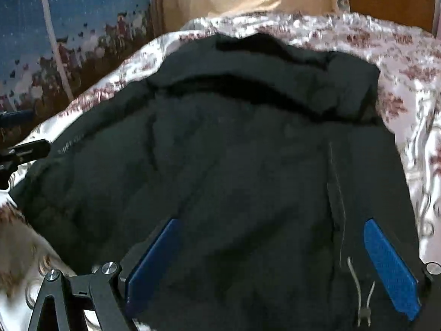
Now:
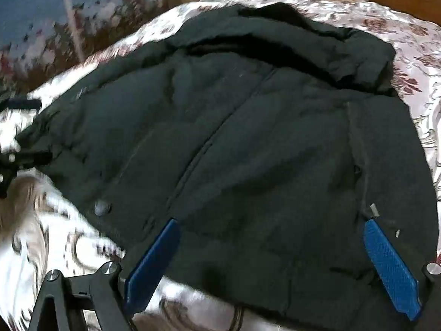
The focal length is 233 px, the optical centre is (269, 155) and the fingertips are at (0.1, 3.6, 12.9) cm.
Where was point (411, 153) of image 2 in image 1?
[395, 186]
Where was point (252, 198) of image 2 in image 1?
[236, 263]
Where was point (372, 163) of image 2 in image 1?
[354, 207]
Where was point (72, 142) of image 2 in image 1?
[65, 204]
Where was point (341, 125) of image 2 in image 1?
[324, 167]
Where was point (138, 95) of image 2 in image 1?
[121, 153]
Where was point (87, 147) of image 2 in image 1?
[79, 210]
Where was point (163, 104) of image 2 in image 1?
[145, 162]
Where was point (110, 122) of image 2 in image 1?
[97, 181]
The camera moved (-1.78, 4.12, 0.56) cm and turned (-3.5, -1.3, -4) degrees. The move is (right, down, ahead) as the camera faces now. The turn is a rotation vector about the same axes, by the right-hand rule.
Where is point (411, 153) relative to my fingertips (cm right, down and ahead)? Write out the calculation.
Match in image 1: (395, 186)
Lens distortion: too large to triangulate
Depth by eye ≈ 19.9 cm
Right of the camera ≈ 13.9 cm
Down from the camera ≈ -0.2 cm
From the fingertips = (right, down, depth) - fingertips = (13.9, -0.2, 19.9) - (0.1, 3.6, 12.9) = (13.8, -3.8, 7.0) cm
Between the fingers? no
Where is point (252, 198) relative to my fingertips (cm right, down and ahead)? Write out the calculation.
Match in image 1: (236, 263)
Lens distortion: too large to triangulate
Depth by eye ≈ 17.7 cm
Right of the camera = (x - centre x) × depth / focal length = (252 - 269) × 17.7 / 233 = -1.3 cm
Down from the camera = (y - centre y) × depth / focal length = (198 - 155) × 17.7 / 233 = 3.3 cm
From the fingertips = (right, down, depth) - fingertips = (-1.3, 3.3, 17.7) - (0.1, 3.6, 12.9) = (-1.4, -0.3, 4.8) cm
Between the fingers? no
